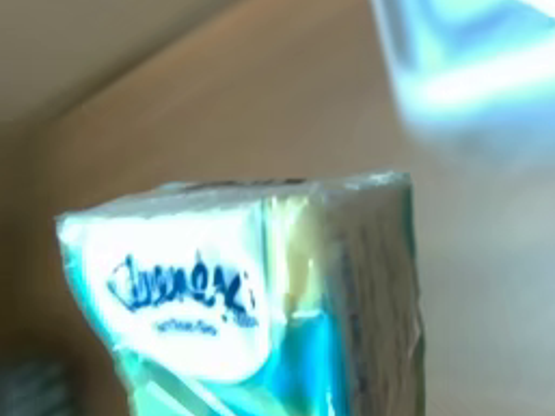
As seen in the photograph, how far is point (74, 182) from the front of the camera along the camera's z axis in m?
0.76

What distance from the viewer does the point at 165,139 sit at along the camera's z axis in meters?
0.58

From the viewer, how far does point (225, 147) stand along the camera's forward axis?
49.0 centimetres

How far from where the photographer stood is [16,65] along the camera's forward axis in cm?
66.8

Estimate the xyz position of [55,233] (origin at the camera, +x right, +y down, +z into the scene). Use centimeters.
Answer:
(-24.2, 2.9, 80.1)

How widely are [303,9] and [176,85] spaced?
0.18 meters

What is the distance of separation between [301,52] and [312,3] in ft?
0.10

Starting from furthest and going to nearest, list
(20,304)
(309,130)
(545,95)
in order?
(20,304), (309,130), (545,95)

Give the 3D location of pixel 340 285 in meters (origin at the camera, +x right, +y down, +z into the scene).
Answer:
(0.007, 0.009, 0.081)

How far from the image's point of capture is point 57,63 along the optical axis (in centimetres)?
65.5

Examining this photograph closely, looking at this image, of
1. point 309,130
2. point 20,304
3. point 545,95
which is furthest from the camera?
point 20,304

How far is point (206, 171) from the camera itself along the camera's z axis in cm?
50.9

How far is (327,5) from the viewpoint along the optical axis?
1.311 feet

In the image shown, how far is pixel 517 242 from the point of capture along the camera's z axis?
27.4 centimetres

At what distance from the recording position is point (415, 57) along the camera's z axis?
0.782ft

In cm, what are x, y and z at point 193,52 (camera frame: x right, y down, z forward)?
(-6.2, -11.8, 54.6)

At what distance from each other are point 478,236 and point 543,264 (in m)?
0.04

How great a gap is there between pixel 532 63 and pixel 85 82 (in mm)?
572

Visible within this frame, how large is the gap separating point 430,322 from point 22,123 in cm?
66.8

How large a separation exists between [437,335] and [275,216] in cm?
24.1

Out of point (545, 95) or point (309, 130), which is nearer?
point (545, 95)
